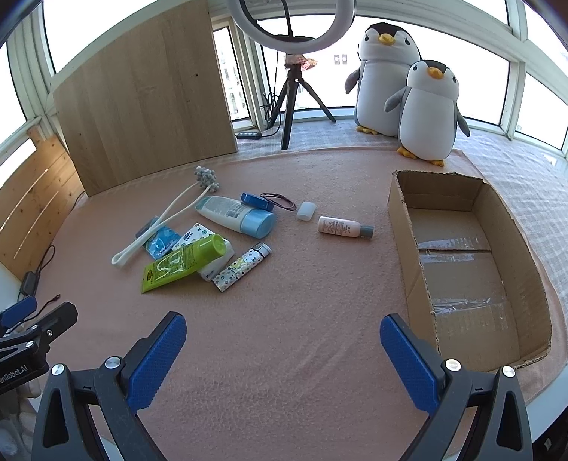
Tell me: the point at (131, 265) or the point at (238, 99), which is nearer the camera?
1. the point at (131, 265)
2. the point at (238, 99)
1
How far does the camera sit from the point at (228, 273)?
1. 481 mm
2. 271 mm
2
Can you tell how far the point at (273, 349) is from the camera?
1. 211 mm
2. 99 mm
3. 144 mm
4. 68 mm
1
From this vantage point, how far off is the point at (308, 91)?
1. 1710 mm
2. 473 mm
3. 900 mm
2
